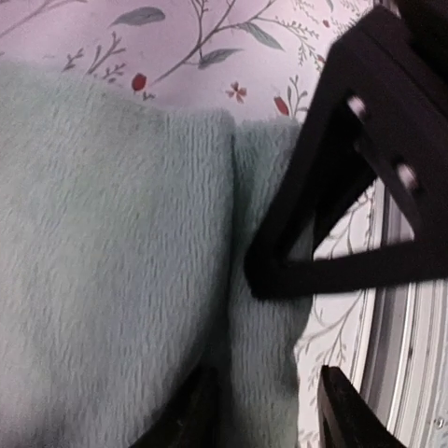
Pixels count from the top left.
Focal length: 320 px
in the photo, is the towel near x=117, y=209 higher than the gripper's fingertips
yes

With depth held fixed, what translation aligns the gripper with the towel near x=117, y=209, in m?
left 0.038 metres, up 0.058 metres

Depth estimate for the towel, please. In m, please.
0.074 metres

